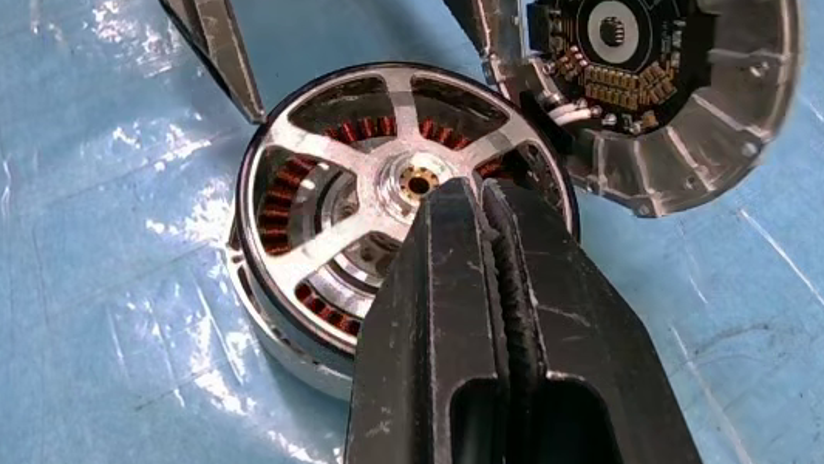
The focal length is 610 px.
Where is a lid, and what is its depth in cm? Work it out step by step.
Pixel: (653, 40)
Edge pixels: (497, 23), (798, 23)
Size in the image = 798 - 497 = 301 px
True size ~ 7.2 cm
Distance = focal length * true size / size in the image = 610 * 7.2 / 301 = 14.6 cm
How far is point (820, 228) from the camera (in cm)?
21.6
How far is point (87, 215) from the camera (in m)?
0.189
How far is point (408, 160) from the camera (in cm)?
15.0
